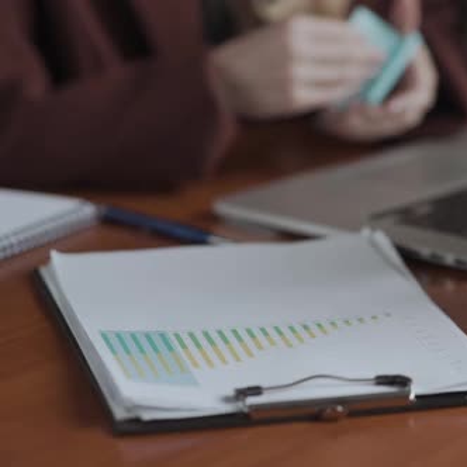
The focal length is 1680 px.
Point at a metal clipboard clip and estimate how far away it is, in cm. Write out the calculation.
Position in the image: (328, 404)
Edge pixels: (239, 404), (412, 393)
Size in pixels = sqrt((412 - 239)^2 + (404 - 393)^2) = 173 px
Real size ≈ 9.5 cm
Depth = focal length * real size / size in pixels = 1680 * 9.5 / 173 = 92.3 cm
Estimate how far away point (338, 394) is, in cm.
91.7
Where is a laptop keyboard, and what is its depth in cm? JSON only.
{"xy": [466, 211], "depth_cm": 125.8}
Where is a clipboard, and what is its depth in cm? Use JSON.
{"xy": [286, 414], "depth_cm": 91.4}
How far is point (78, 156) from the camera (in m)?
1.42
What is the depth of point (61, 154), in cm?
142.5
